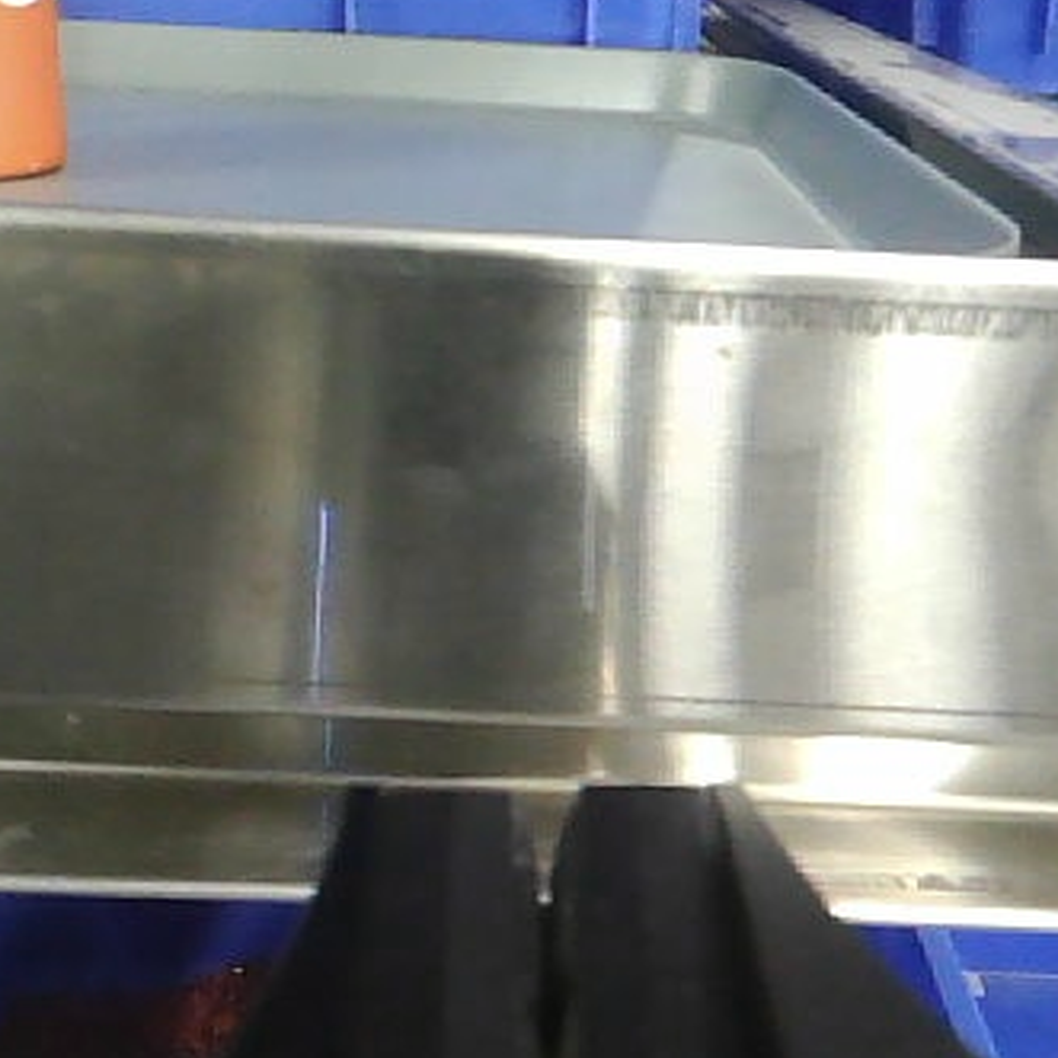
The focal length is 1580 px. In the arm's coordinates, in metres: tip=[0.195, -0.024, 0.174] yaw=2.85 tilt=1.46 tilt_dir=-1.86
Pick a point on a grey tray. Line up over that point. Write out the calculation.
Grey tray: pixel (784, 145)
Where the gripper would land: (527, 856)
Gap right in the image ≈ 0.068 m
Gap up in the image ≈ 0.292 m
Image right, in the arm's axes = (cos(yaw), sin(yaw)) = (cos(2.85), sin(2.85)) = (-0.958, 0.287)
Image up, in the arm's axes = (-sin(yaw), cos(yaw)) = (-0.287, -0.958)
Move = gap right × image right + gap up × image up = 0.068 × (-0.958, 0.287) + 0.292 × (-0.287, -0.958) = (-0.149, -0.260) m
New position = tip + move = (0.195, -0.024) + (-0.149, -0.260) = (0.046, -0.284) m
Distance to move = √((-0.149)² + (-0.260)²) = 0.300 m
Lined up to begin with (within 0.02 m)? 0.300 ≥ 0.02, so no
